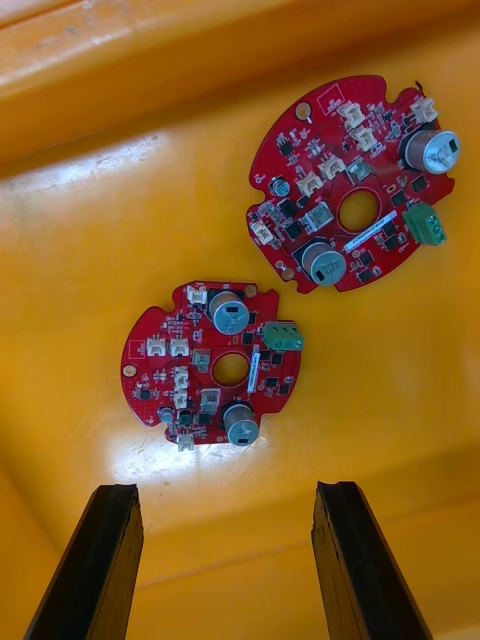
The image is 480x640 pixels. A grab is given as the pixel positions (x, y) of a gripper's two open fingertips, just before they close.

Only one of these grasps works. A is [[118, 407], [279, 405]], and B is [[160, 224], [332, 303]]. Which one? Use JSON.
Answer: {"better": "A", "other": "slips"}

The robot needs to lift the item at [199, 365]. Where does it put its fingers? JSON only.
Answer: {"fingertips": [[107, 357], [266, 416]]}

